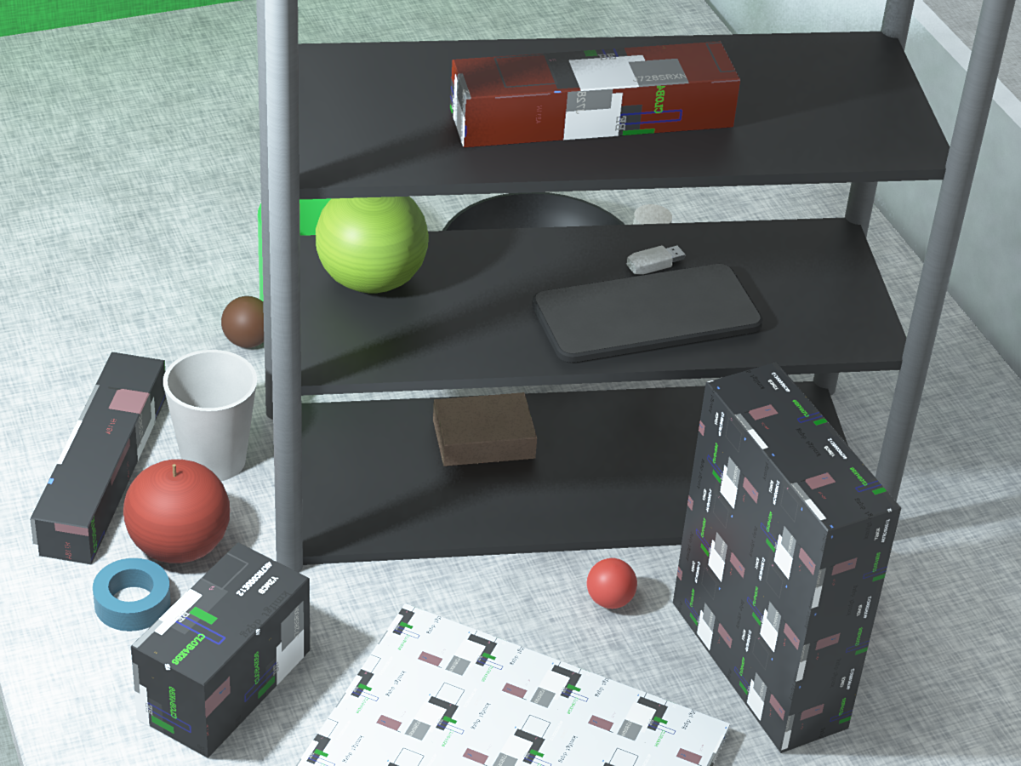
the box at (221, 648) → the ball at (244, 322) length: 1.3 feet.
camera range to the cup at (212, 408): 5.3 feet.
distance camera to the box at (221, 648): 4.8 feet.
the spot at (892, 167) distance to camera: 4.8 feet.
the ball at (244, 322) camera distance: 5.8 feet.
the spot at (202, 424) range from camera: 5.4 feet.
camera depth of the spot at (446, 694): 5.0 feet.
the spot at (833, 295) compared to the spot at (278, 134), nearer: The spot at (278, 134).
